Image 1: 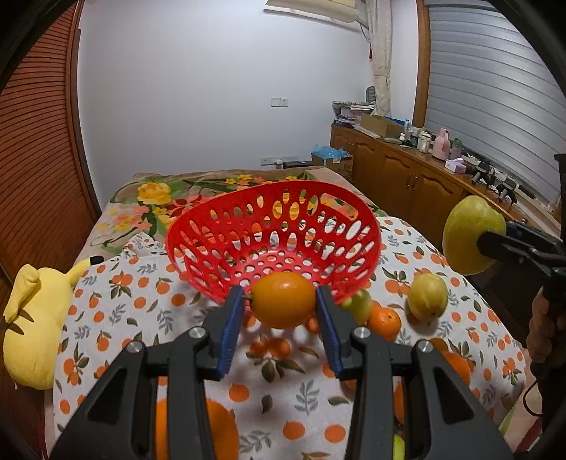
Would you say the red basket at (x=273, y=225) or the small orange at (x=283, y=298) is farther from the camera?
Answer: Comparing the small orange at (x=283, y=298) and the red basket at (x=273, y=225), the more distant object is the red basket.
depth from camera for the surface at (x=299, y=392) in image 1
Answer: Measured from the camera, the surface at (x=299, y=392) in image 1 is 17.6 centimetres away.
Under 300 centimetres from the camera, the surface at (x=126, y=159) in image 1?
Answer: Yes
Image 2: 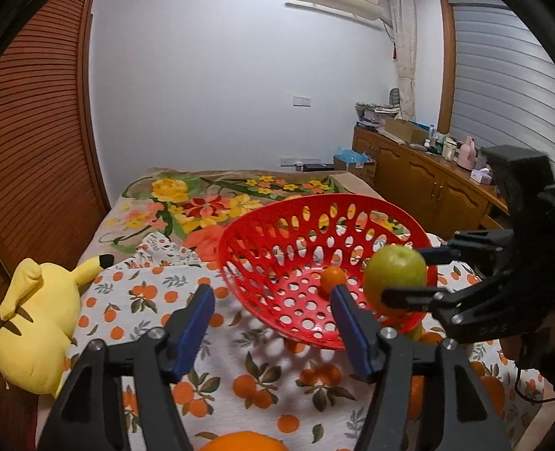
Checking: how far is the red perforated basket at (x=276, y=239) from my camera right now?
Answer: The z-distance from the camera to the red perforated basket at (x=276, y=239) is 31.0 centimetres.
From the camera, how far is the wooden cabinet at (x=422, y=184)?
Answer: Along the camera's viewing axis, the wooden cabinet at (x=422, y=184) is 133.7 centimetres out.
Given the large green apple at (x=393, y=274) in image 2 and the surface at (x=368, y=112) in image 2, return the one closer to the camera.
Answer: Depth-wise, of the large green apple at (x=393, y=274) in image 2 and the surface at (x=368, y=112) in image 2, the nearer is the large green apple at (x=393, y=274) in image 2.
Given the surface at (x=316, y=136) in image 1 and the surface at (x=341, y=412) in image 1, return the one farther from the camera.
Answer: Between the surface at (x=341, y=412) in image 1 and the surface at (x=316, y=136) in image 1, the one that lies farther from the camera is the surface at (x=316, y=136) in image 1.
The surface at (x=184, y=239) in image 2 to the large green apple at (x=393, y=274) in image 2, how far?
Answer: From the surface at (x=184, y=239) in image 2 to the large green apple at (x=393, y=274) in image 2 it is 77.8 centimetres.
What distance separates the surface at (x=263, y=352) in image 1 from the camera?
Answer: The camera depth at the surface at (x=263, y=352) in image 1 is 21.4 centimetres.
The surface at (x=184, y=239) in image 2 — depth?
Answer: The distance between the lens and the surface at (x=184, y=239) in image 2 is 79.7 centimetres.
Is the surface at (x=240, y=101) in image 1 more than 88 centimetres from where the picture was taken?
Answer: Yes
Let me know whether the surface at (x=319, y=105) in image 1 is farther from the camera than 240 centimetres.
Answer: No
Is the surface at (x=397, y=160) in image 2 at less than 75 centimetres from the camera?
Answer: No
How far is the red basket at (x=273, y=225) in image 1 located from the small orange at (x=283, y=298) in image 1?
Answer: The 3D distance between the red basket at (x=273, y=225) in image 1 and the small orange at (x=283, y=298) in image 1 comes to 24.6 centimetres.
